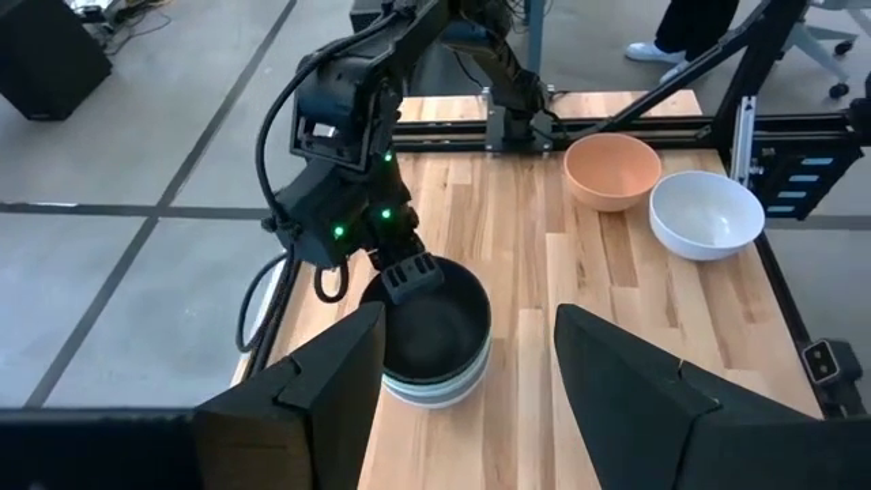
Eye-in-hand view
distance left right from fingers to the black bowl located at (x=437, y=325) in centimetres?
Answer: 1.2 centimetres to the left
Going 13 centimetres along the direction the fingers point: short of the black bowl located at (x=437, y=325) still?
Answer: yes
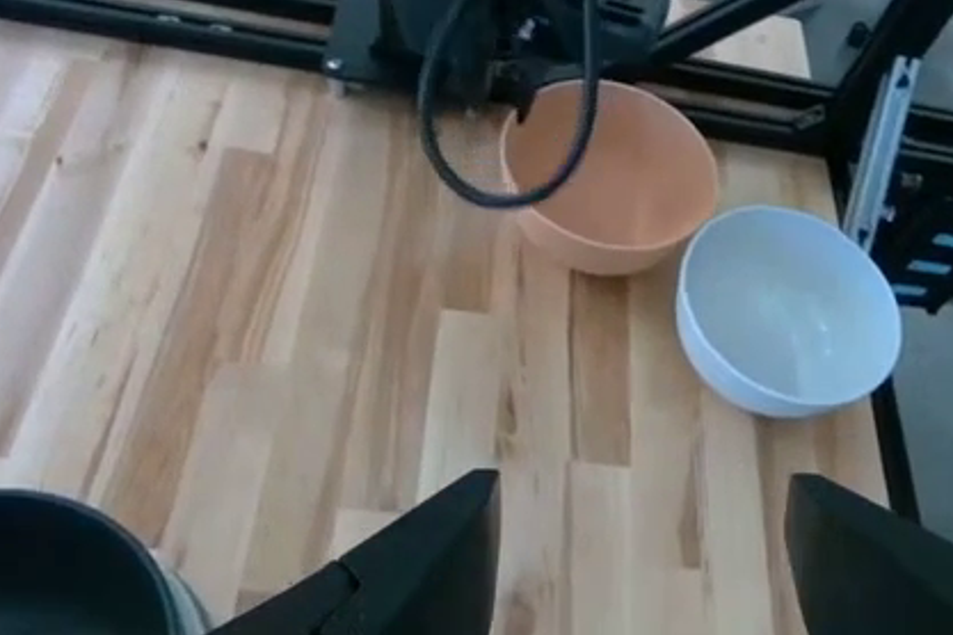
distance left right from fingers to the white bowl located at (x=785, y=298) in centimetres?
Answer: 12.6 centimetres to the right
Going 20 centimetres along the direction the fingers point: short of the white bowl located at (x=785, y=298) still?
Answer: yes
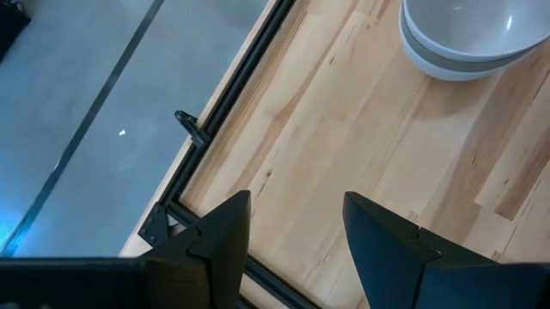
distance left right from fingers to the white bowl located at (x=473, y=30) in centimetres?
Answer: 23.4 centimetres to the right
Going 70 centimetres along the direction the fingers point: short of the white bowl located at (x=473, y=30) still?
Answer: no
